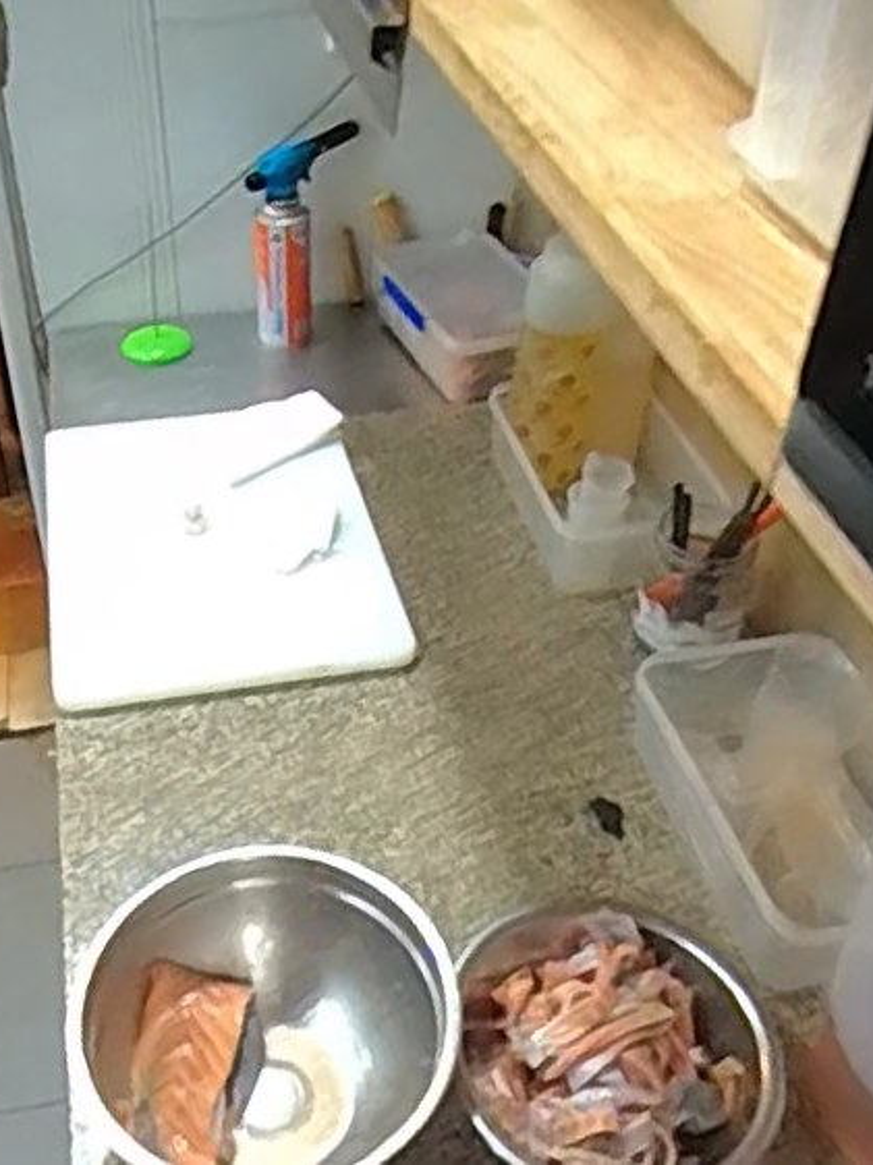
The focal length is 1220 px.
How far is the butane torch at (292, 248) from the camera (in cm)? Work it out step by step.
Edges: (330, 127), (276, 348)
Real size ≈ 26.9 cm
Size in pixels = √((330 − 276)² + (348 − 127)²) = 228 px
Depth = focal length × real size ÷ size in pixels = 1220 × 26.9 ÷ 228 = 143.9 cm
